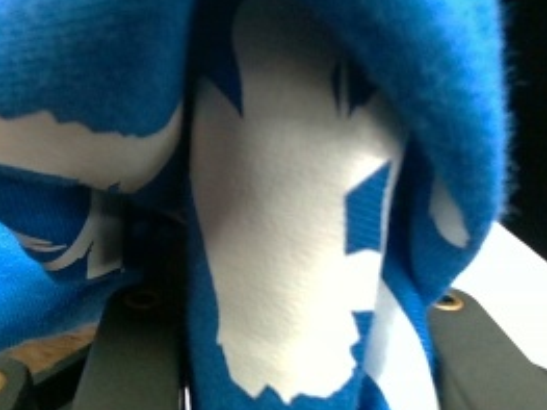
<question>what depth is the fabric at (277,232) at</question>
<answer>~2.0 inches</answer>
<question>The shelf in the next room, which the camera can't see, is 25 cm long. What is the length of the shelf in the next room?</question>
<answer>The shelf in the next room is 25 cm long.</answer>
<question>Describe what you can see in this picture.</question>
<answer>A bunched-up blue textile with a large white print fills most of the view, very close to the camera. Dark gripper parts with brass-coloured round fittings show near the bottom on both sides. A bright white area is visible at the right, below a dark background.</answer>
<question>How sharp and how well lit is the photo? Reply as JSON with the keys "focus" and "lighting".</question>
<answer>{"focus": "somewhat soft", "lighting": "uneven, with bright areas and deep shadows"}</answer>
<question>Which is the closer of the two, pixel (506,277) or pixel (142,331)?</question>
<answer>pixel (142,331)</answer>
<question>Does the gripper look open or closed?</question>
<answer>The gripper looks open, with its dark jaws apart on either side of the view.</answer>
